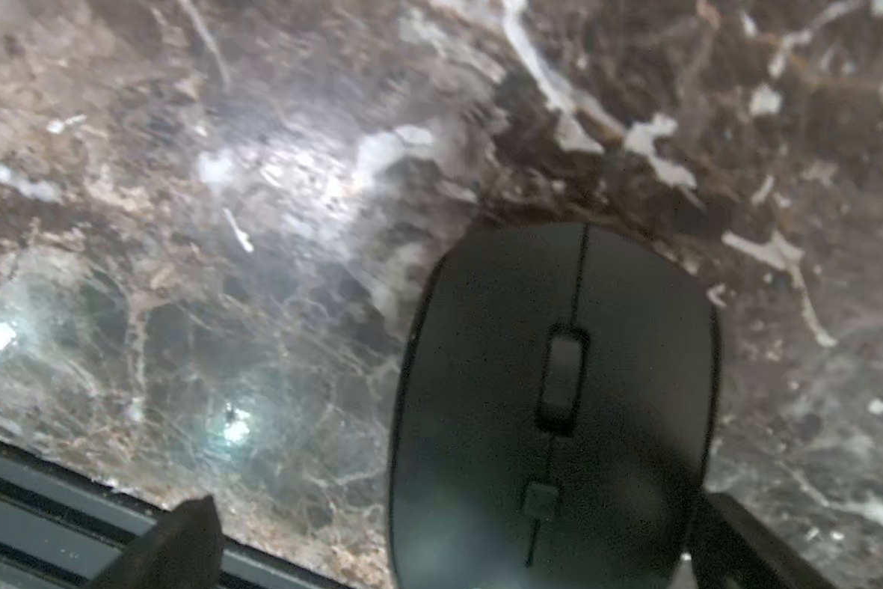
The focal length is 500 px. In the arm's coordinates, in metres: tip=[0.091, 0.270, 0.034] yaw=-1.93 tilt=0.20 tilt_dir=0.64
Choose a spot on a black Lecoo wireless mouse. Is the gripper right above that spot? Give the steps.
Black Lecoo wireless mouse: pixel (549, 453)
Where the gripper would land: (458, 523)
Offset right in the image ≈ 0.015 m
Offset up in the image ≈ 0.016 m
Image right, in the arm's axes = (cos(yaw), sin(yaw)) = (cos(-1.93), sin(-1.93)) = (-0.352, -0.936)
Image up, in the arm's axes = (-sin(yaw), cos(yaw)) = (0.936, -0.352)
Move = offset right · image right + offset up · image up = 0.015 · (-0.352, -0.936) + 0.016 · (0.936, -0.352) = (0.010, -0.020) m
New position = tip + move = (0.091, 0.270) + (0.010, -0.020) = (0.101, 0.250) m
Distance to move = √(0.010² + (-0.020)²) = 0.022 m
Lined up (within 0.02 m)? 0.022 ≥ 0.02, so no
